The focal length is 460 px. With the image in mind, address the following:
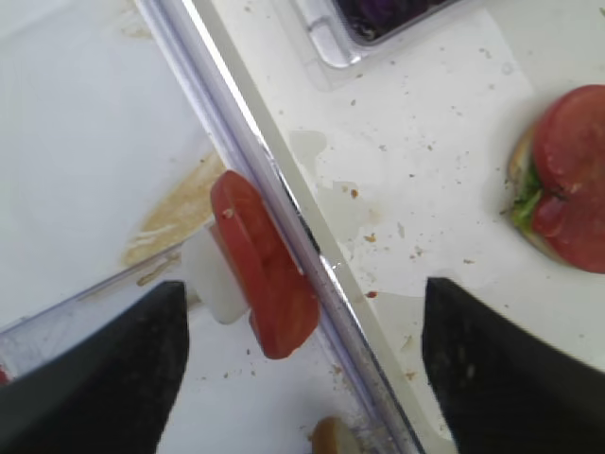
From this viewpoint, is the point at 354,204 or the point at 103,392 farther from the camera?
the point at 354,204

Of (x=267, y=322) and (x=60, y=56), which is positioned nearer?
(x=267, y=322)

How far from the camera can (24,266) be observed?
0.240 m

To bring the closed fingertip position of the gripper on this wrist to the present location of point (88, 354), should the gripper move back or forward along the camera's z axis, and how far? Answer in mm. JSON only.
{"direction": "back", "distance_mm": 40}

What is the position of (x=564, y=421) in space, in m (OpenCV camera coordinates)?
(0.034, 0.028, 0.060)

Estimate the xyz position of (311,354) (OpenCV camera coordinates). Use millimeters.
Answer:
(4, 81, 251)

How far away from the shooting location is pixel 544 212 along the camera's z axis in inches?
8.53

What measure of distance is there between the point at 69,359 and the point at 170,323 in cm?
2.7

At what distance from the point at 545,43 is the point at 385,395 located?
198 mm

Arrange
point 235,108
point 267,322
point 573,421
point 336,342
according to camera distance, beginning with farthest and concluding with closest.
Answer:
point 336,342
point 235,108
point 267,322
point 573,421

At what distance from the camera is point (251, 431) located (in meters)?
0.256

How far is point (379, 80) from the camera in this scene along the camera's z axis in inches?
9.15

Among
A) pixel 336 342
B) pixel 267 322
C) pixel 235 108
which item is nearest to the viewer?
pixel 267 322

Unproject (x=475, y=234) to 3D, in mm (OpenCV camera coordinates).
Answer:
(90, 15, 243)

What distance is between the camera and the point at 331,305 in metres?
0.241

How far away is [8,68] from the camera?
8.98 inches

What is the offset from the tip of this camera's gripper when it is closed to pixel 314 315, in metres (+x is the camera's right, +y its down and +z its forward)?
(0.004, 0.027, 0.112)

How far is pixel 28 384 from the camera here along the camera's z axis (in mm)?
72

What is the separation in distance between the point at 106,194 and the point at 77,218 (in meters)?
0.019

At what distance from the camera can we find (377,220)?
0.241 m

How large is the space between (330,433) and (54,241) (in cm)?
16.6

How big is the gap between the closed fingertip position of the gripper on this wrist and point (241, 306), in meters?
0.080

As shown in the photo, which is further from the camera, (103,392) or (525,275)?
(525,275)

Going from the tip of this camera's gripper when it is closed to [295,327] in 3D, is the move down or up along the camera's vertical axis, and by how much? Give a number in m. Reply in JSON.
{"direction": "down", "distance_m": 0.030}

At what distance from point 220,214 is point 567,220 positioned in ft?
0.517

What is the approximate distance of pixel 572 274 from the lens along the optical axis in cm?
24.7

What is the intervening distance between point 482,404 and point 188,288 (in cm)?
18.3
